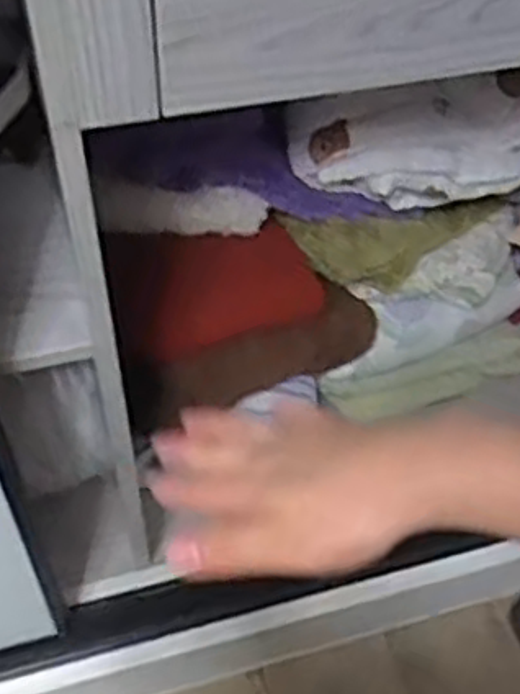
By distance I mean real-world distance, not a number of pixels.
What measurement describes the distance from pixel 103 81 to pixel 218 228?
430 mm

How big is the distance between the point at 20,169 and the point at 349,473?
549 mm

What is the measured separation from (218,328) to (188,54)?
0.371 meters

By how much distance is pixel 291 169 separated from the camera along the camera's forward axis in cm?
91.8

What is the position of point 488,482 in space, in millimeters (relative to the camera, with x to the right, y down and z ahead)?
(89, 52, 362)

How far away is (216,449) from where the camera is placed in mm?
453

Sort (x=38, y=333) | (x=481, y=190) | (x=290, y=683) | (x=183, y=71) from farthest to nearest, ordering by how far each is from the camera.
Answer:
(x=290, y=683) > (x=481, y=190) > (x=38, y=333) > (x=183, y=71)

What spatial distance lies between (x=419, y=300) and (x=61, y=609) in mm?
502

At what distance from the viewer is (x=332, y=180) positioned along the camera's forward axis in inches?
35.17

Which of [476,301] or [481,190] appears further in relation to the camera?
[476,301]

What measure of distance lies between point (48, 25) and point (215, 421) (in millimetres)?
232

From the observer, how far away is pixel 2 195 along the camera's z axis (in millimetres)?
820

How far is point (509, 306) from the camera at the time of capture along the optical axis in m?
1.126

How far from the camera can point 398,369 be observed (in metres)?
1.115

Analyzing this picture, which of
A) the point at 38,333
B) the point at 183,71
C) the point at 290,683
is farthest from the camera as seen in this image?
the point at 290,683

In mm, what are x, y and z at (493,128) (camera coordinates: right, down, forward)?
(233, -218, 938)

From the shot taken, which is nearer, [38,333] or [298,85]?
[298,85]

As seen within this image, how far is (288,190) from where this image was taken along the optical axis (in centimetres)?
94.9

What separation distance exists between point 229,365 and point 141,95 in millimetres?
428

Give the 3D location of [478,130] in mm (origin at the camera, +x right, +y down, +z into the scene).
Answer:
(218, -216, 937)

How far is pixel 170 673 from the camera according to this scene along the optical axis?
3.387 ft

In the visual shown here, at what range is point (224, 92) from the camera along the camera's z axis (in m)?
0.573
